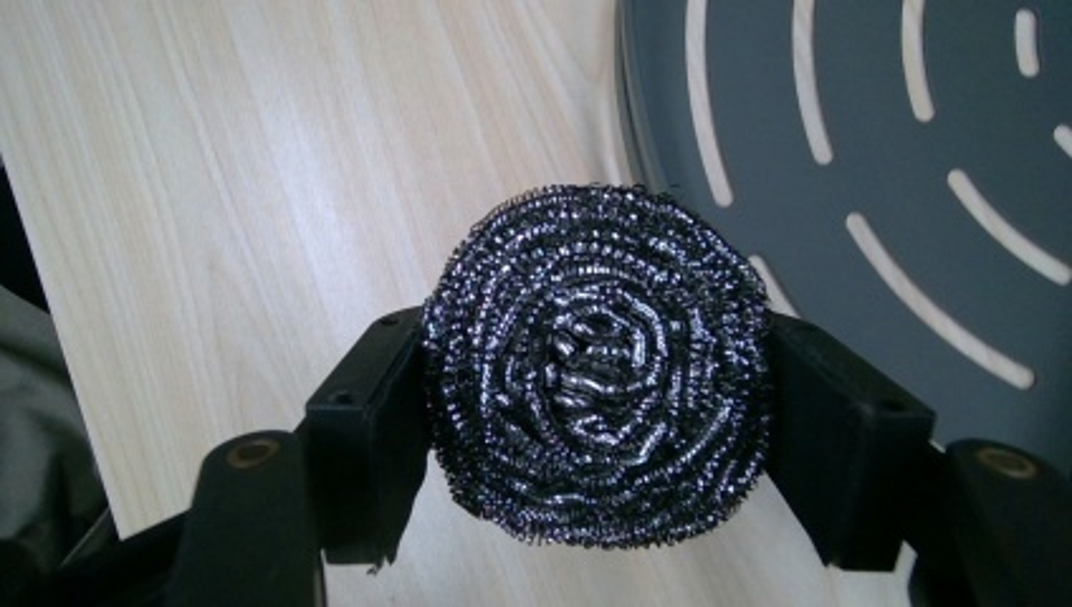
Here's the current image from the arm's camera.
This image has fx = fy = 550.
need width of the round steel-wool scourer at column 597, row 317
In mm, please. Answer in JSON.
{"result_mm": 49}
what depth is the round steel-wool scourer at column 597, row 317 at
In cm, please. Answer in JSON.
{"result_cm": 7.5}
